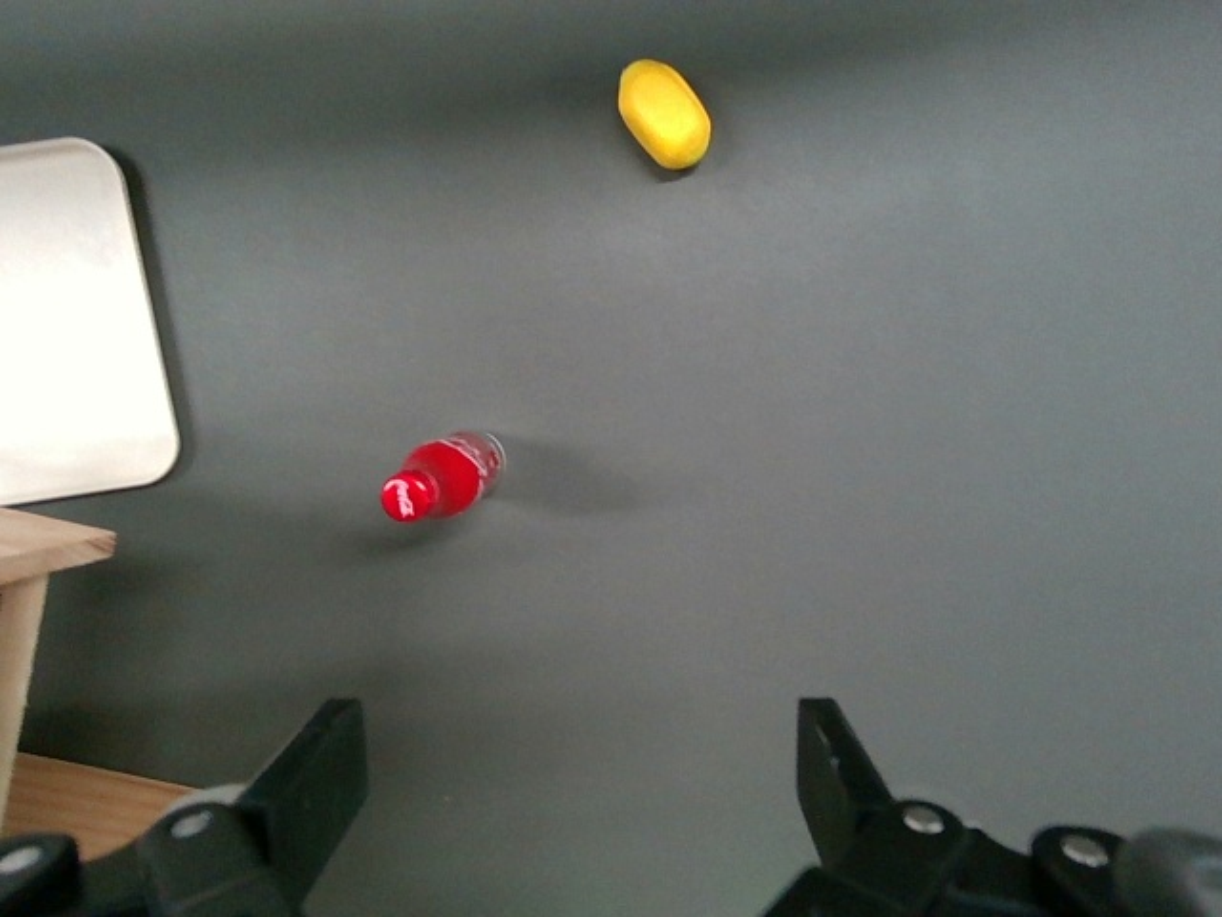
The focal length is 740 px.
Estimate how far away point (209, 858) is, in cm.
8.9
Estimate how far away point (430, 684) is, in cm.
61.5
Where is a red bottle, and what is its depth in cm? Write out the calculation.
Location: (447, 472)
Endpoints: (425, 443), (460, 511)
Size in the image = sqrt((460 - 425)^2 + (511 - 443)^2) = 76 px
Physical size ≈ 4.9 cm
Distance = focal length * physical size / size in the image = 740 * 4.9 / 76 = 47.7 cm
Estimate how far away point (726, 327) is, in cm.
58.9
